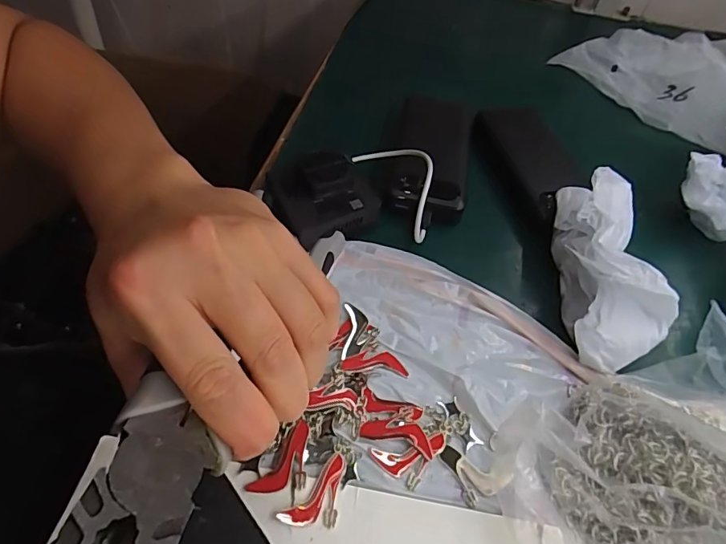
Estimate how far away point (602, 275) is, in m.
0.306
